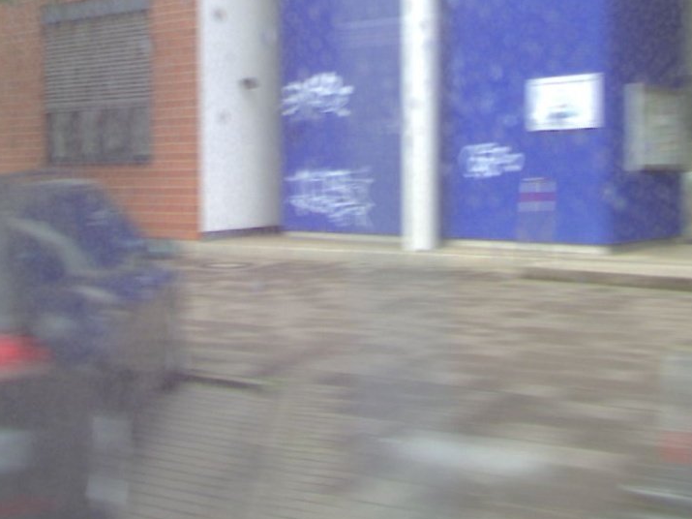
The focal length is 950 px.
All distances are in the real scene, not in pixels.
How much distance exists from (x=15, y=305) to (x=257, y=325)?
5.21m

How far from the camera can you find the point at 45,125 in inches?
602

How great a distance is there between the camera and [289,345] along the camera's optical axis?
24.7ft

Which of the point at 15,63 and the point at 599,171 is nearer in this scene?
the point at 599,171

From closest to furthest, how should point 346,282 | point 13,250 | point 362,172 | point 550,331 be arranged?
point 13,250
point 550,331
point 346,282
point 362,172

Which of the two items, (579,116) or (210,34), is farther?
(210,34)

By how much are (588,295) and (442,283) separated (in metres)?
1.66

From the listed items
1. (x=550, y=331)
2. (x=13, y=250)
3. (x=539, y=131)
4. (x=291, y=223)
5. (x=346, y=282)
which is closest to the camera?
(x=13, y=250)

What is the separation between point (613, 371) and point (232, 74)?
9.26 meters

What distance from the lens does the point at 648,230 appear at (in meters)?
12.4

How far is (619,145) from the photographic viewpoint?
1164cm

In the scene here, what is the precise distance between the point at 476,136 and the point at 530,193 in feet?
6.41

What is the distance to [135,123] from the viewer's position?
1492 centimetres

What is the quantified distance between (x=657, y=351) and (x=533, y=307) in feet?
5.96

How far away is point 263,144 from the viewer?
15245 mm

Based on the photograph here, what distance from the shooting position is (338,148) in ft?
45.5

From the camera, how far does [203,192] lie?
549 inches

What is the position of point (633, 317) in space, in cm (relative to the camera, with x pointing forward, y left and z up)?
(848, -240, -46)

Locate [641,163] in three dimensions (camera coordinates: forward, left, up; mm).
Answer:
(12106, -3567, 1148)

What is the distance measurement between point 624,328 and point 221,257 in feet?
22.1

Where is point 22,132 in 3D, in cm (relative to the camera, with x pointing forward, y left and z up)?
(1547, 547, 206)

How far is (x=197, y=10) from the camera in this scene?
1355 centimetres

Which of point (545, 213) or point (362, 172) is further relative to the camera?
point (362, 172)
